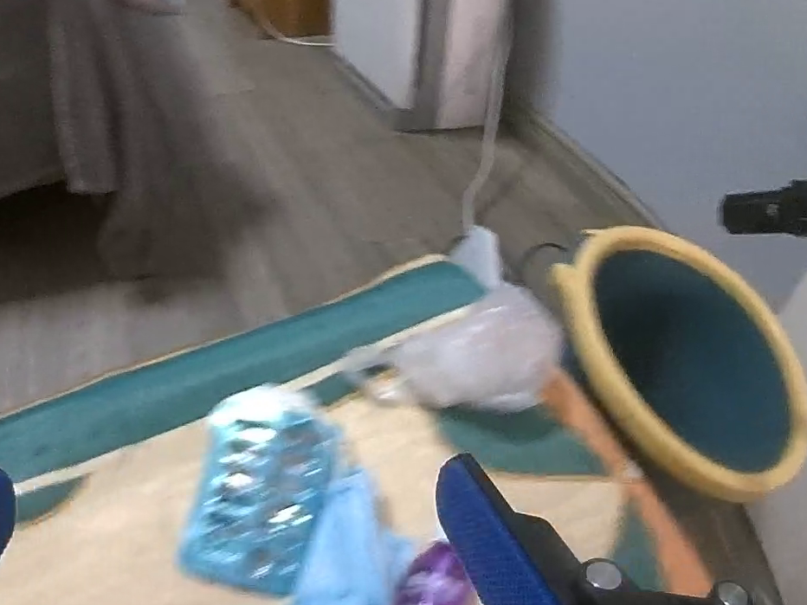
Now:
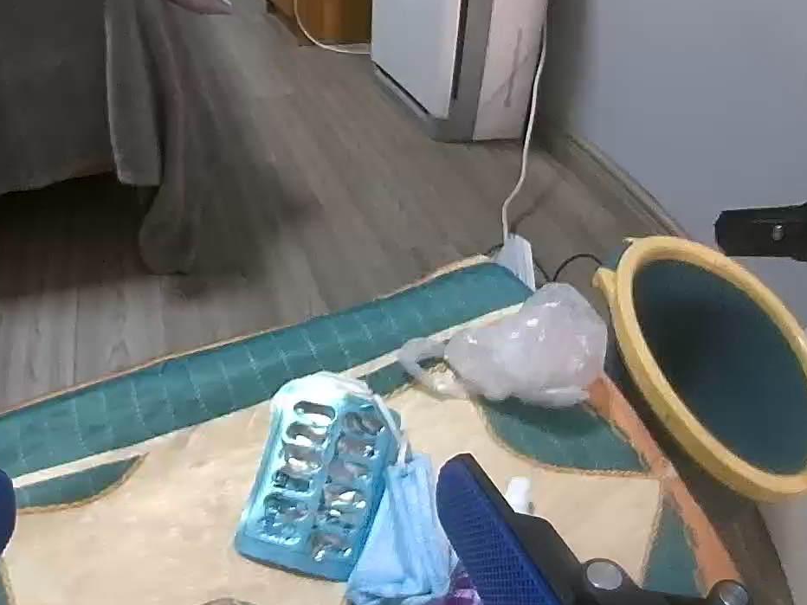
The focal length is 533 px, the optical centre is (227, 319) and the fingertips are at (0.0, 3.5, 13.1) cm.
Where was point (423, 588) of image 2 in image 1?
[366, 603]
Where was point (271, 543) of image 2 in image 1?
[213, 561]
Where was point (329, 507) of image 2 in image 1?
[270, 523]
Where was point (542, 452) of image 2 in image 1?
[496, 458]
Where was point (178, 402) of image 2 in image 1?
[125, 418]
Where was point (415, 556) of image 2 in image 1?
[357, 571]
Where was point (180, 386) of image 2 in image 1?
[128, 401]
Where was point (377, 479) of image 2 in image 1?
[319, 494]
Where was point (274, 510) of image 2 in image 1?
[215, 527]
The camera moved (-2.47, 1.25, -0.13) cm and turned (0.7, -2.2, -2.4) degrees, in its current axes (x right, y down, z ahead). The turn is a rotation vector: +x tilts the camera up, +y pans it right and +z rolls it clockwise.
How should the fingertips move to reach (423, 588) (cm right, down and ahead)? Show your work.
Same point in image 1: (366, 603)
Lens distortion: too large to triangulate
Depth by eye ≈ 21.1 cm
Right of the camera ≈ 9.0 cm
Down from the camera ≈ 12.4 cm
From the fingertips = (right, down, depth) - fingertips = (9.0, 12.4, 21.1) - (0.0, 3.5, 13.1) = (9.0, 8.9, 8.0) cm
Between the fingers? no
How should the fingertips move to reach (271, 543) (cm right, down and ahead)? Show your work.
Same point in image 1: (213, 561)
Lens distortion: too large to triangulate
Depth by eye ≈ 25.2 cm
Right of the camera ≈ 2.2 cm
Down from the camera ≈ 11.4 cm
From the fingertips = (right, down, depth) - fingertips = (2.2, 11.4, 25.2) - (0.0, 3.5, 13.1) = (2.2, 7.9, 12.1) cm
Between the fingers? no
